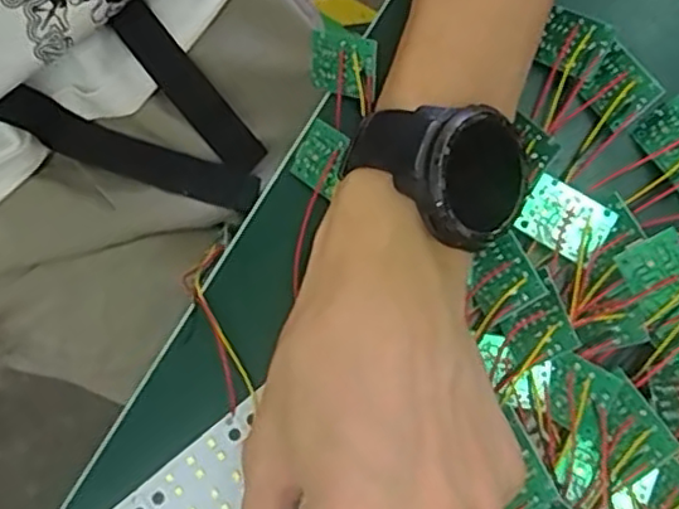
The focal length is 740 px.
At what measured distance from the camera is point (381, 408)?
0.754 ft

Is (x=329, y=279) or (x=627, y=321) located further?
(x=627, y=321)

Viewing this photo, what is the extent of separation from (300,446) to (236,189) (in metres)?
0.238

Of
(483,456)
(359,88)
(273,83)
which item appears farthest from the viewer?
(273,83)

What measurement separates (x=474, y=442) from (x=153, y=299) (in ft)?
0.810

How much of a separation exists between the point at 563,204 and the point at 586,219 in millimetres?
11

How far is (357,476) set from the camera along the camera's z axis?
8.73 inches

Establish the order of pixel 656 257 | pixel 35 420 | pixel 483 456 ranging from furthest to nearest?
pixel 35 420 > pixel 656 257 > pixel 483 456

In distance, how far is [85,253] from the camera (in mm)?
431

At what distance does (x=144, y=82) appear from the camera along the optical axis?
422 millimetres

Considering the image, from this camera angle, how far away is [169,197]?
44.1 centimetres

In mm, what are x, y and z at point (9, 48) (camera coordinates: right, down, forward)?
(-156, -100, 359)

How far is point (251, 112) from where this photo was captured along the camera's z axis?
1.491 feet

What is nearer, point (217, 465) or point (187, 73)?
point (217, 465)

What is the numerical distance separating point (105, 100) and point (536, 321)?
0.881 ft

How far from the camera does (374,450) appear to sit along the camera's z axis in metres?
0.225

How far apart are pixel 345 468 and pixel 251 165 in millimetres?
263

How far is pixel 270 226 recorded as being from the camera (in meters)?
0.317

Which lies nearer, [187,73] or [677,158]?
[677,158]

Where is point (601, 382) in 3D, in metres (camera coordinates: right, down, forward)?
(0.101, 0.048, 0.281)

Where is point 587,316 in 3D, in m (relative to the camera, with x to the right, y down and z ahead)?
(0.100, 0.024, 0.292)

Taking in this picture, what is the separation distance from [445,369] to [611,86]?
14.4 cm

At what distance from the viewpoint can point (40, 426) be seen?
105.2cm
